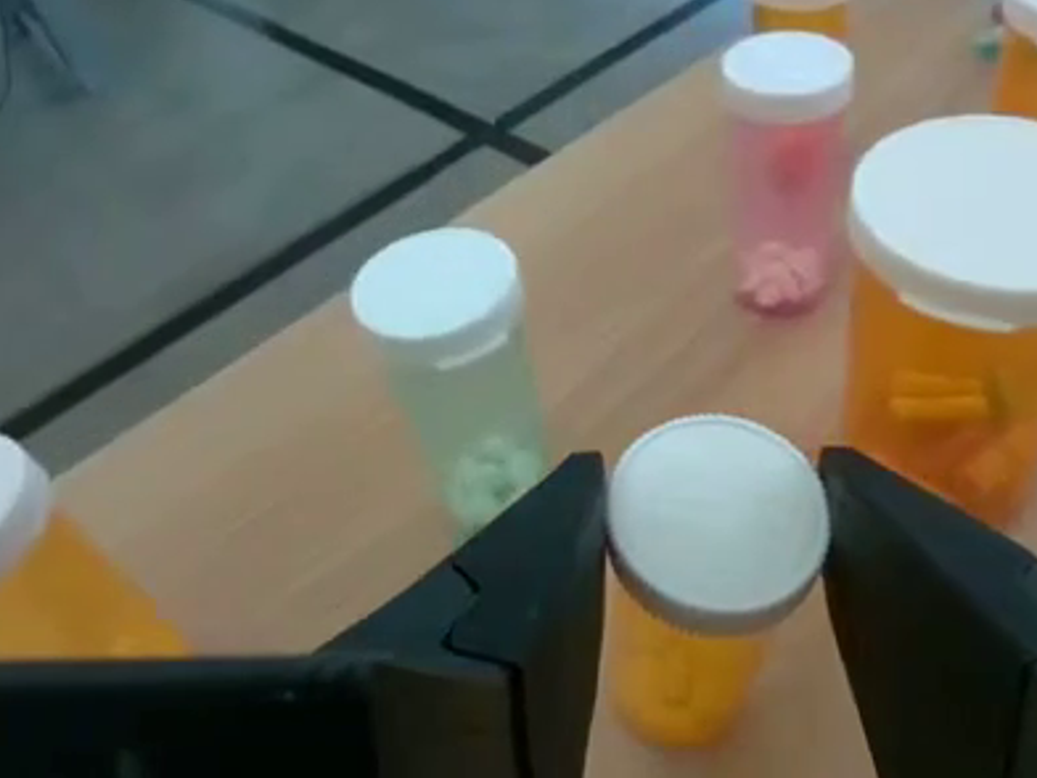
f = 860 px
open gripper how much for the small orange bottle? Answer in meters.
Just about 0.022 meters.
the depth at the white cap? Answer in meters.
Depth: 0.101 meters.
